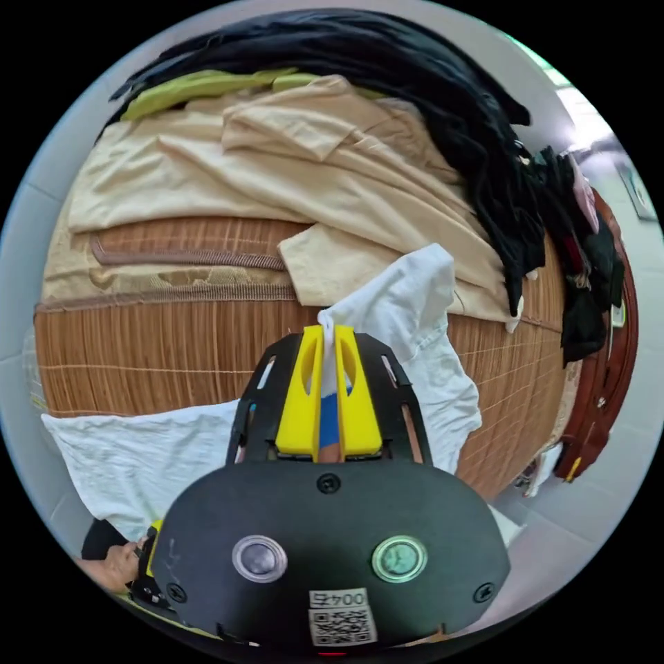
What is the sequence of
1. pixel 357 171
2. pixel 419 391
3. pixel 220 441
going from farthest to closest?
pixel 419 391 → pixel 220 441 → pixel 357 171

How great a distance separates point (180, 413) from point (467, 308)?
1.431 feet

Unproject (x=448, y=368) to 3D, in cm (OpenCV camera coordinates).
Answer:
(18.9, 5.1, 28.4)

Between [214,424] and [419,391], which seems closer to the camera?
[214,424]

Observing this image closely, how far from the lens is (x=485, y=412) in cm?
35.6

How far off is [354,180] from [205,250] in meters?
0.184

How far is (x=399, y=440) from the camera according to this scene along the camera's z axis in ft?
0.199

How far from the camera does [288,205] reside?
17.6cm

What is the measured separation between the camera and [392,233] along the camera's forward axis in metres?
0.204

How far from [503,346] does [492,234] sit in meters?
0.276

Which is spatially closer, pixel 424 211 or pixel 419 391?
pixel 424 211

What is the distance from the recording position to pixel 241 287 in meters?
0.192

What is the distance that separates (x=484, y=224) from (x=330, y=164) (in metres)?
0.225

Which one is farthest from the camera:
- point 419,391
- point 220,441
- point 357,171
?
point 419,391

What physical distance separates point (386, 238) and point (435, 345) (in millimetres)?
167

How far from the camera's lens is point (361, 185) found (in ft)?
0.580

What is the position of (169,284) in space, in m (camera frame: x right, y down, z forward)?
(-0.185, -0.059, 0.164)

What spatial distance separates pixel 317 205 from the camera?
18.1 cm

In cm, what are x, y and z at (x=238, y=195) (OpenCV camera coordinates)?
(-10.7, -15.7, 16.4)

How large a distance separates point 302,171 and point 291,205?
0.046 meters

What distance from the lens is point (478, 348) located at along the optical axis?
312 mm

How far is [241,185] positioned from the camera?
156 millimetres
